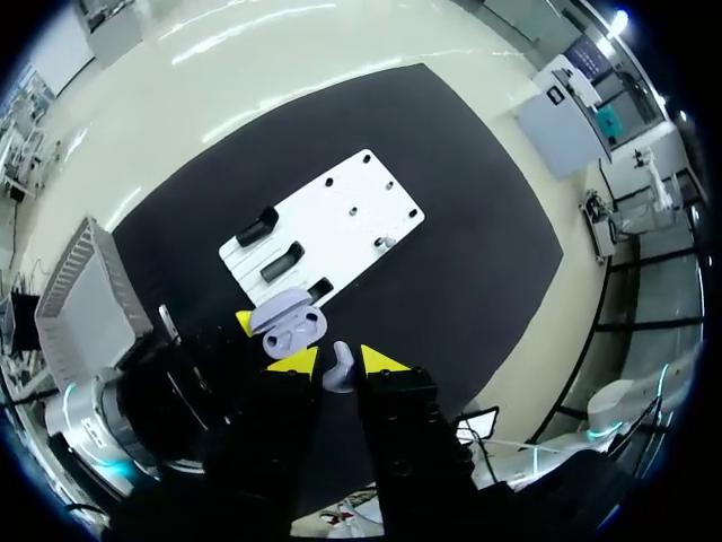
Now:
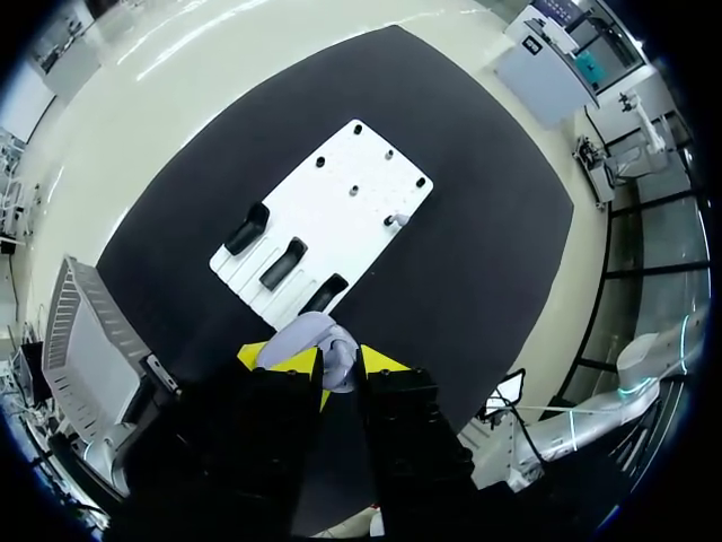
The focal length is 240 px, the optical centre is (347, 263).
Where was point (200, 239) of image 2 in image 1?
[214, 228]
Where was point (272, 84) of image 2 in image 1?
[300, 104]
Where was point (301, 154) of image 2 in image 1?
[314, 172]
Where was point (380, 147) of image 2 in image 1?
[383, 177]
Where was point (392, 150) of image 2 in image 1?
[392, 182]
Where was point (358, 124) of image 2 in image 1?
[367, 154]
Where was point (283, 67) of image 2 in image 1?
[312, 89]
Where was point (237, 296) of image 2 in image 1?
[237, 283]
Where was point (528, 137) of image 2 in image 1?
[527, 183]
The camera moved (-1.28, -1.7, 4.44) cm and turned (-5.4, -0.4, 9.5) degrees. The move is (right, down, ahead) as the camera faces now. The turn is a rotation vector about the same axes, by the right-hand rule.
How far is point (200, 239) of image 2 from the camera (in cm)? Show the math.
Same point in image 1: (214, 228)
Lens distortion: too large to triangulate
Depth by eye ~ 27.6 cm
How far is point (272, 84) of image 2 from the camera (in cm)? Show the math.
Same point in image 1: (300, 104)
Lens distortion: too large to triangulate
Depth by eye ~ 31.0 cm
